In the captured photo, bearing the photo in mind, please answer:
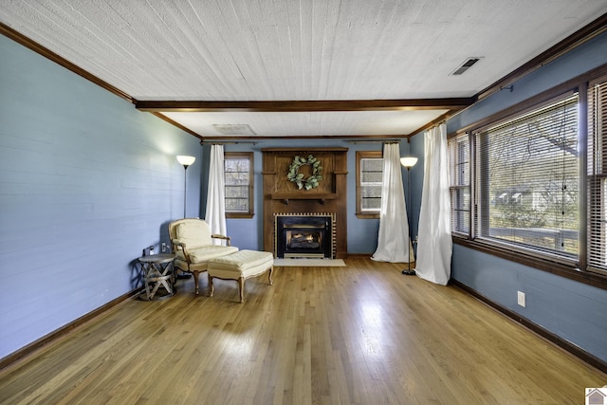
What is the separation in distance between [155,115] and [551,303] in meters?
5.04

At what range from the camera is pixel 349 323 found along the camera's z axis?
8.45 ft

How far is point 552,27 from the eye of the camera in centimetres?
193

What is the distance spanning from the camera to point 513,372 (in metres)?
1.85

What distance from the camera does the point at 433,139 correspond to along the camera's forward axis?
403cm

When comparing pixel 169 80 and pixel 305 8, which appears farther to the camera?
pixel 169 80

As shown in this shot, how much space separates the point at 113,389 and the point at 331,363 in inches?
57.7

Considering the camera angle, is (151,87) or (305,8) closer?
(305,8)

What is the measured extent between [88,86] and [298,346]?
3.25m

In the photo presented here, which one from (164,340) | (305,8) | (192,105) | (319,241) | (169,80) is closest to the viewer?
(305,8)

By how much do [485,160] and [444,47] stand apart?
1.64m

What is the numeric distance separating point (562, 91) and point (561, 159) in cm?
56

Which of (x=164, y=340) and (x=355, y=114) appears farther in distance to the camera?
(x=355, y=114)

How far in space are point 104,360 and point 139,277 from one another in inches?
62.4

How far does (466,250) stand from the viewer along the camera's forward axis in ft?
11.5

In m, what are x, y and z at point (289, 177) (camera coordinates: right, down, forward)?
(-0.28, -0.50, 5.29)

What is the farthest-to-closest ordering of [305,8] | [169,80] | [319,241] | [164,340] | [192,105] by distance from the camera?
[319,241] > [192,105] > [169,80] > [164,340] > [305,8]

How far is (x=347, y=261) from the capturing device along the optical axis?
5098mm

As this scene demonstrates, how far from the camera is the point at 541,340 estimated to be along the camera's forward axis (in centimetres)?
227

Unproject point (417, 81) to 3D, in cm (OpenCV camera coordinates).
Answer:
(124, -132, 283)

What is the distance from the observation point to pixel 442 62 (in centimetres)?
244

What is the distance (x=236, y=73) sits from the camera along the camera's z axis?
2.66 meters

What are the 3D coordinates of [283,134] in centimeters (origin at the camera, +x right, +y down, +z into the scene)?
(-40, -134, 512)
